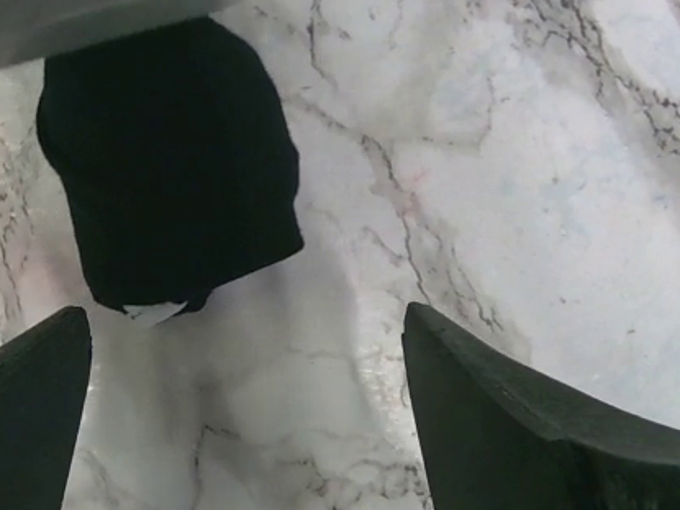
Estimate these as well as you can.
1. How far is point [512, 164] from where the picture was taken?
Approx. 20.4 centimeters
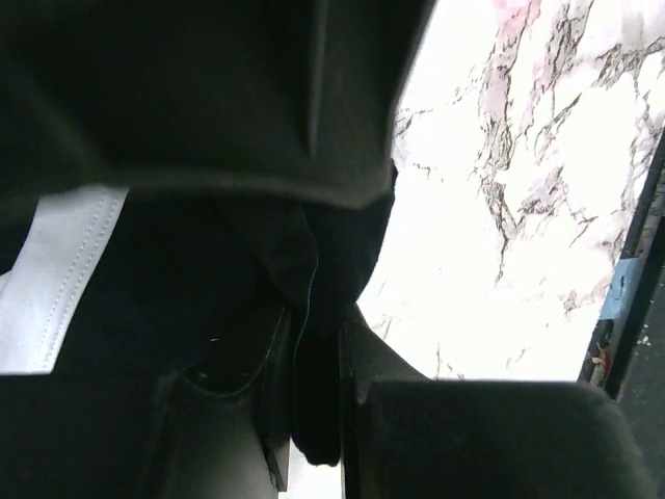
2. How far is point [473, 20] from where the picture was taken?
Approx. 15.3 centimeters
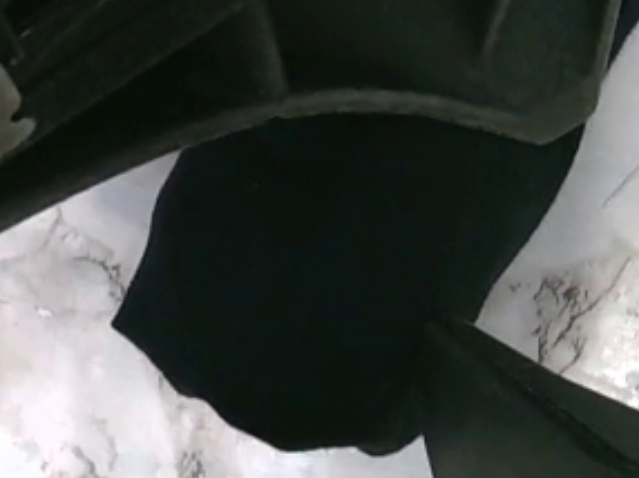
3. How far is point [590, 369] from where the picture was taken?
Approx. 18.9 centimeters
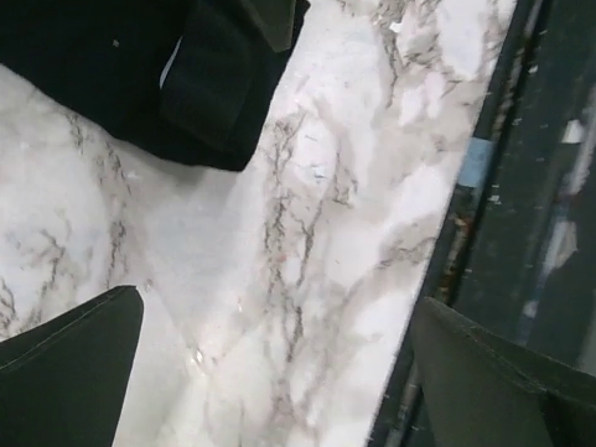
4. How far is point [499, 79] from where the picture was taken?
Approx. 31.0 centimeters
